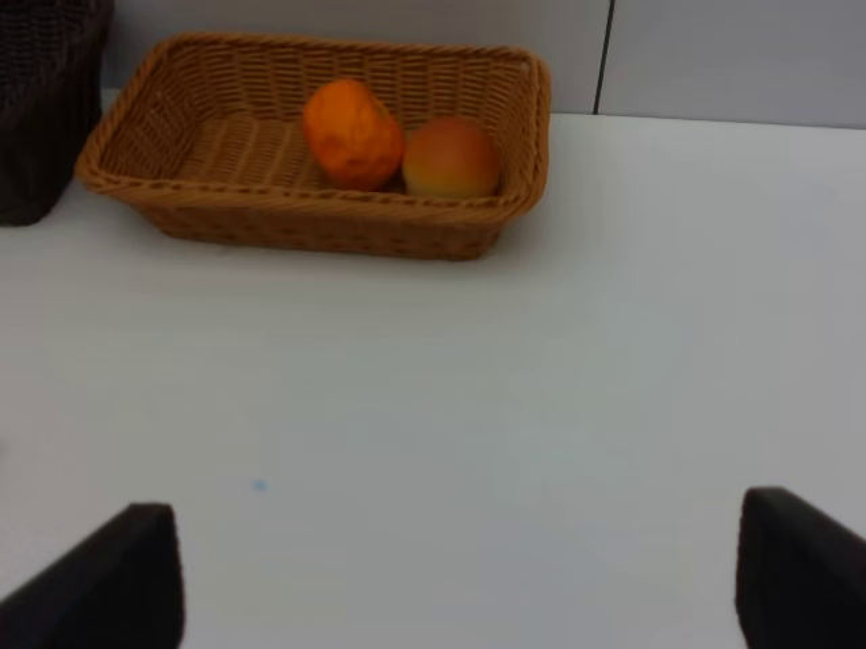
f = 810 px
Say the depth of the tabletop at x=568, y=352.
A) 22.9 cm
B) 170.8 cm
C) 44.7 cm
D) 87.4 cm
C
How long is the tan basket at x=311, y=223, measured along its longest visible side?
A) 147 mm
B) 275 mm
B
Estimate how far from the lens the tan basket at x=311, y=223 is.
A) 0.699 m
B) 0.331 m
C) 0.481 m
C
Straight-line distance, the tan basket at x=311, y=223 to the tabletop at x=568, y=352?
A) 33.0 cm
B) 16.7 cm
B
